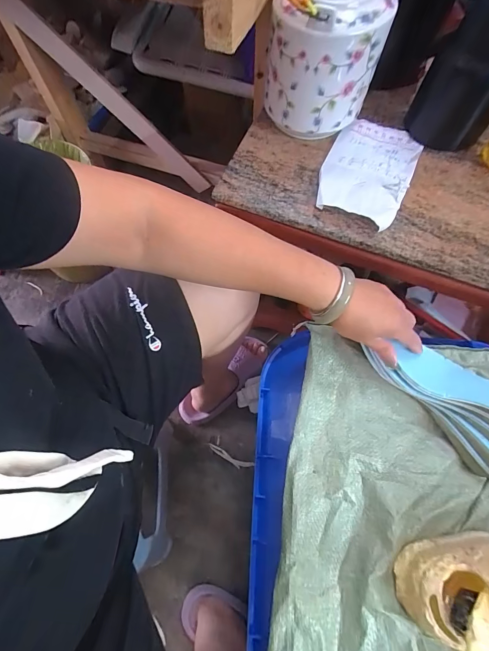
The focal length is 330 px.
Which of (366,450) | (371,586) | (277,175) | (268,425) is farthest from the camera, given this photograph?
(268,425)

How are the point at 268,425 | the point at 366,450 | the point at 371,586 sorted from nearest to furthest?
the point at 371,586 < the point at 366,450 < the point at 268,425

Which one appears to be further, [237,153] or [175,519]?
[175,519]

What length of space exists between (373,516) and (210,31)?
1.957ft

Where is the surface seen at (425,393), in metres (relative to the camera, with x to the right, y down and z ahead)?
(0.213, 0.081, 0.418)

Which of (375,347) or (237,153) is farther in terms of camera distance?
(237,153)

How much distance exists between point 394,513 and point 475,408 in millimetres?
150

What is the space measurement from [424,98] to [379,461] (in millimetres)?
527

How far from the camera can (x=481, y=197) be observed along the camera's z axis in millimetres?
501

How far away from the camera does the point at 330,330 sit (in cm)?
48.7

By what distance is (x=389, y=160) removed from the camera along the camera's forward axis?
52.0 centimetres

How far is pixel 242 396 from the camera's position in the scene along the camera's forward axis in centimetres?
81.0

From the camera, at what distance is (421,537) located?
1.299 feet

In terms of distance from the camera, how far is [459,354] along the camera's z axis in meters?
0.484

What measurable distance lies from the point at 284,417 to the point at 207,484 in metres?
0.345

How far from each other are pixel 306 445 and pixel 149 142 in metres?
0.813

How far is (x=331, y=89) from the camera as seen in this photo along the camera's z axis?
454 millimetres

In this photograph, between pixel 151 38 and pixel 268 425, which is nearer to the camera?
pixel 268 425

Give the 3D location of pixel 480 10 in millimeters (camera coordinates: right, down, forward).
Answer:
(279, -376, 414)

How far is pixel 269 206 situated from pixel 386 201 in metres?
0.163

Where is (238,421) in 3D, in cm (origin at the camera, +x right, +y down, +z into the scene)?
(-2.1, 23.8, 82.6)

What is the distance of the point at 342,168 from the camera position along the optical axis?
519 mm

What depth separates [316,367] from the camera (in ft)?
1.478
